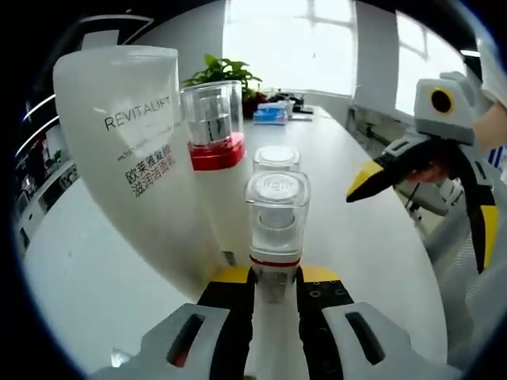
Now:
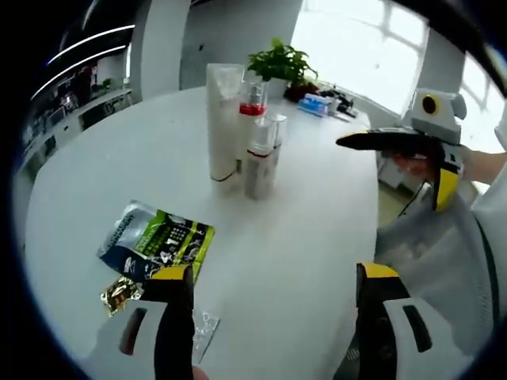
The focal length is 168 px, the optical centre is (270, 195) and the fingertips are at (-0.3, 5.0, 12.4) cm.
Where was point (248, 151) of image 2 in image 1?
[255, 261]
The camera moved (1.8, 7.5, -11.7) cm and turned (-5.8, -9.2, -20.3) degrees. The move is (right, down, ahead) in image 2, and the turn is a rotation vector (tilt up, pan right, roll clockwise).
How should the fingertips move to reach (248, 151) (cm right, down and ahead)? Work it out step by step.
In image 1: (255, 261)
Lens distortion: small
With the camera's turn undone = (255, 261) rotated by (5.8, 9.2, 20.3) degrees = (263, 238)
Disparity in y = 238 - 151 = 87 px
Pixels from centre = 238 - 195 = 43 px
Depth = (focal length × move down - pixels from centre × move ahead) / disparity = (168 × 7.5 - 43 × (-11.7)) / 87 = (1260 - (-503.1)) / 87 = 1763.1 / 87 = 20.3 cm
Right of the camera = (x - centre x) × depth / focal length = (248 - 270) × 20.3 / 168 = -2.7 cm
Down from the camera = (y - centre y) × depth / focal length = (151 - 195) × 20.3 / 168 = -5.3 cm
From the fingertips = (right, down, depth) - fingertips = (-2.7, -5.3, 20.3) - (-0.3, 5.0, 12.4) = (-2.4, -10.3, 7.9) cm
Between the fingers? no
